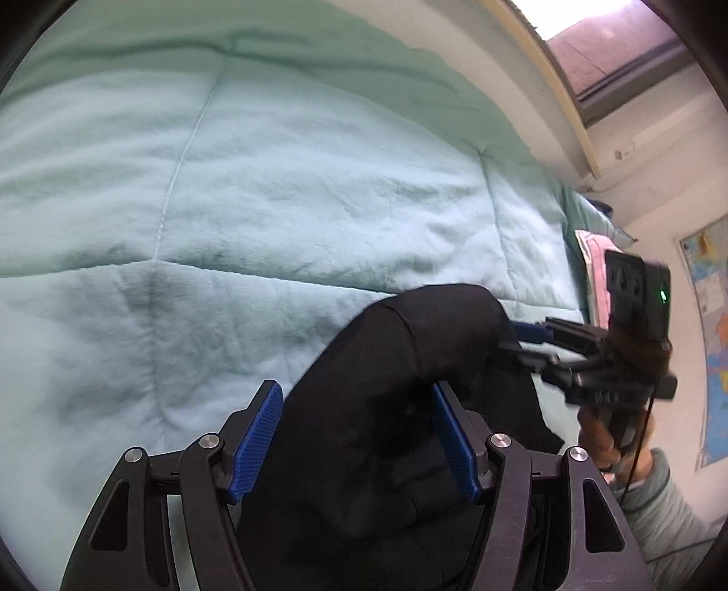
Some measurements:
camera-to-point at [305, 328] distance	14.9 centimeters
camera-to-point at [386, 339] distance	13.6 centimeters
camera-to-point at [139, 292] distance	10.2 centimeters
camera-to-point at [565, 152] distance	50.0 centimeters
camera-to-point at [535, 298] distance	37.5 centimeters
